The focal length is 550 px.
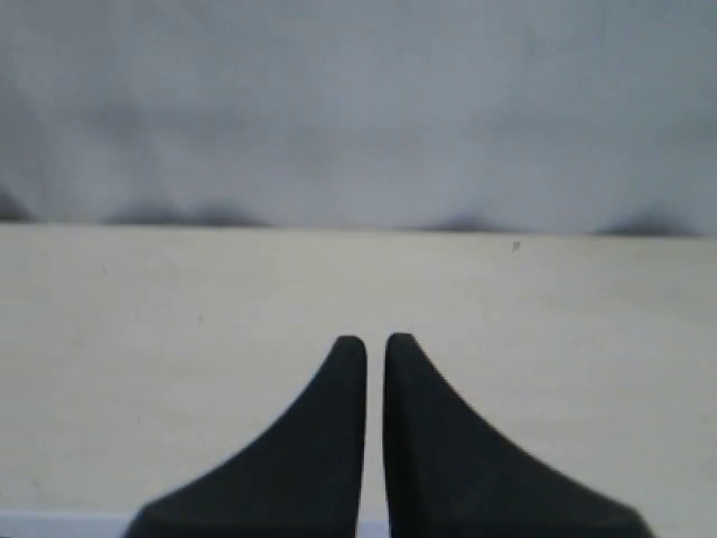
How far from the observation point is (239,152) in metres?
0.44

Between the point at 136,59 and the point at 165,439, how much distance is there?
0.836ft

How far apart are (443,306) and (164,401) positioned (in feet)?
0.71

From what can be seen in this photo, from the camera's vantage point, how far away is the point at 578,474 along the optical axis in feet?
1.21

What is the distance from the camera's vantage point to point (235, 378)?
0.40 m

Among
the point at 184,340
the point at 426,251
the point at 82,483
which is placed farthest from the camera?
the point at 426,251

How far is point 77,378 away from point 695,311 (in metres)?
0.47

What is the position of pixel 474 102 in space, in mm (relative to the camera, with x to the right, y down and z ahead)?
(83, -102, 393)

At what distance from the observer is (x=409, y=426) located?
81mm

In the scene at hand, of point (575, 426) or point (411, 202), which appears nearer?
point (575, 426)

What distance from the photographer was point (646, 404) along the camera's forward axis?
39.9 centimetres

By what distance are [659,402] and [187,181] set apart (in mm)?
400

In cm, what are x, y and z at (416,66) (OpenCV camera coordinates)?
(3.9, -12.0, 36.9)

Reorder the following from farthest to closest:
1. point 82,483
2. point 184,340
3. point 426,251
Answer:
point 426,251 > point 184,340 > point 82,483

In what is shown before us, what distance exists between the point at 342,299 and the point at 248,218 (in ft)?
0.41

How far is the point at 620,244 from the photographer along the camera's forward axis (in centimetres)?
47.7

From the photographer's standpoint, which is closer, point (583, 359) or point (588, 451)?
point (588, 451)

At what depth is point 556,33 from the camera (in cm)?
34.9

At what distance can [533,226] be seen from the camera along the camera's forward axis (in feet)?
1.64

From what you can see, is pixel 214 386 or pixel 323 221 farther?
pixel 323 221

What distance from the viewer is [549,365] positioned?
41.3cm

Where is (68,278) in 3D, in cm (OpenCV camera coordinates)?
(-23.1, 2.5, 44.6)

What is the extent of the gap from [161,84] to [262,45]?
8.1 centimetres
